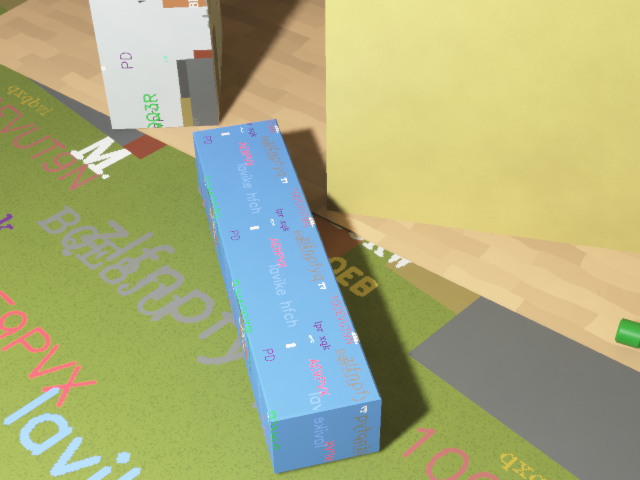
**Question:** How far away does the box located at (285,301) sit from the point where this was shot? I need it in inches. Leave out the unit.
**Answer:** 17.1

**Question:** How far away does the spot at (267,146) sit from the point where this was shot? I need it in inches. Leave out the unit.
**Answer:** 20.2

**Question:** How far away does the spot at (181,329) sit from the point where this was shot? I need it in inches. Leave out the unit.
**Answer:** 18.6

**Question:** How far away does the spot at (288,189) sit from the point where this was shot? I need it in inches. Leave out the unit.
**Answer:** 19.3

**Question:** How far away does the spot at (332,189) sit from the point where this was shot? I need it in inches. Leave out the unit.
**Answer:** 20.5

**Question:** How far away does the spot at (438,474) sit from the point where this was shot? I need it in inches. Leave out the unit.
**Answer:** 16.3

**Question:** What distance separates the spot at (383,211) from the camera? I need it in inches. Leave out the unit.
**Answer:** 20.6

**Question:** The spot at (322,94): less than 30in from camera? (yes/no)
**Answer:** Yes.

